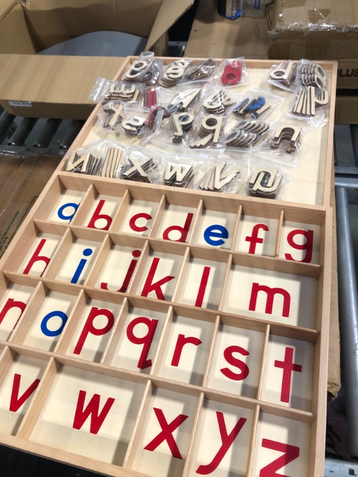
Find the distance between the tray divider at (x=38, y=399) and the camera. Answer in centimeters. 53.4 centimetres
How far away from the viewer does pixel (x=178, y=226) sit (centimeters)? 66.7 centimetres
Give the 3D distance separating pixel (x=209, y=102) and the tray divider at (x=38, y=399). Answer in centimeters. 49.1 centimetres
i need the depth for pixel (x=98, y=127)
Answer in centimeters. 79.7 centimetres
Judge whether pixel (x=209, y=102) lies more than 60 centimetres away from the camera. yep
